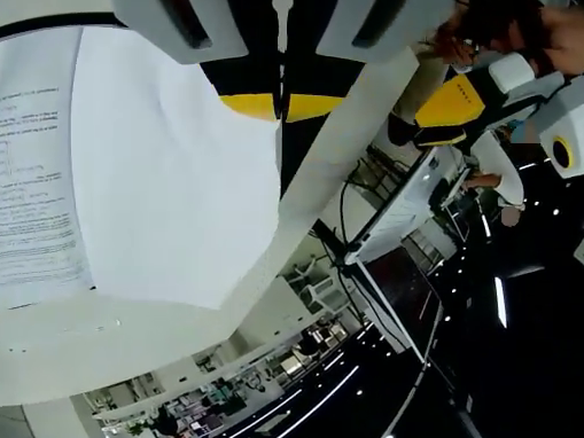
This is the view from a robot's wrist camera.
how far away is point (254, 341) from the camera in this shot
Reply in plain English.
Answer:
The range from the camera to point (254, 341) is 2.46 m.
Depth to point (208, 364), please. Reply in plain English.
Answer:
From the viewpoint of this photo, point (208, 364) is 4.70 m away.
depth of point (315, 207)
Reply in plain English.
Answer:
The distance between the lens and point (315, 207) is 0.52 m.
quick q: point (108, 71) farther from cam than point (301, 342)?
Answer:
Nope.
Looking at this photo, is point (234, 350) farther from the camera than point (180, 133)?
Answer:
Yep.
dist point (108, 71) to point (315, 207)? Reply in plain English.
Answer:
A string stretched from point (108, 71) to point (315, 207) would measure 0.45 m.
